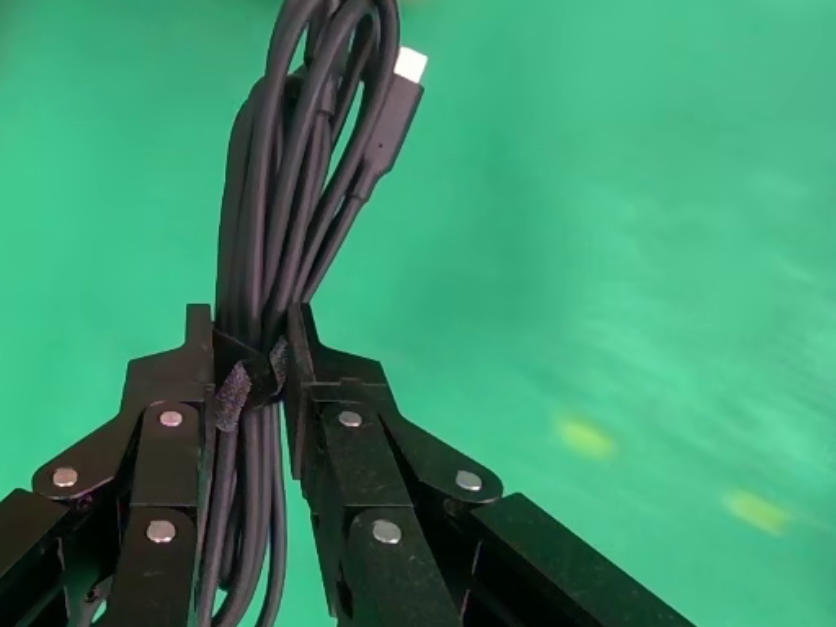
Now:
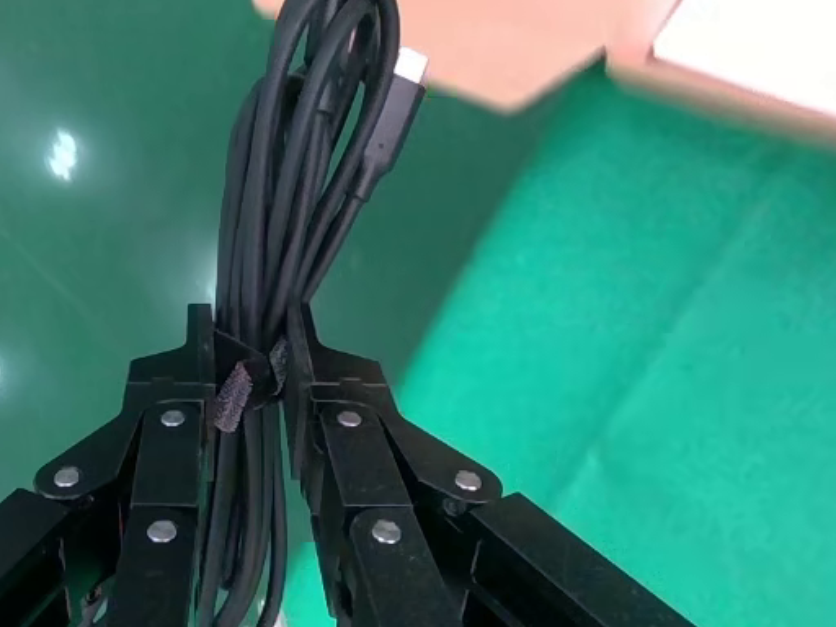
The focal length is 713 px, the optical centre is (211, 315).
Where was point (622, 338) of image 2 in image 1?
[122, 243]
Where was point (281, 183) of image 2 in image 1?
moved
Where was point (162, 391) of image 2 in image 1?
on the gripper
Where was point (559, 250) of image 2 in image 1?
[50, 156]
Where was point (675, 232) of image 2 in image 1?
[148, 118]
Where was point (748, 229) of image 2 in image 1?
[209, 104]
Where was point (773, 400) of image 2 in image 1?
hidden
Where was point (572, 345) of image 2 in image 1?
[79, 260]
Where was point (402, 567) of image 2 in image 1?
on the gripper
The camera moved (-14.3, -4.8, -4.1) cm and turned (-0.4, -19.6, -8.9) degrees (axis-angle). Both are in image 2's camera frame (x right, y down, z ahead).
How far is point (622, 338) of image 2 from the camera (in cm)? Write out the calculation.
Same point in image 1: (122, 243)
Lens distortion: small
Corrected for the turn = (122, 243) rotated by (0.4, 19.6, 8.9) degrees = (381, 243)
Shift in x = 381 - 622 = -241 px
Pixels from centre = 381 - 211 = 170 px
Depth = (focal length * move right - pixels from centre * move ahead) / shift = (713 * (-14.3) - 170 * (-4.1)) / (-241) = (-10195.9 - (-697)) / (-241) = -9498.9 / (-241) = 39.4 cm
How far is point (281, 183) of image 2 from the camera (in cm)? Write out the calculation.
Same point in image 1: it moved, so can't triangulate
Estimated depth ~ 15.1 cm
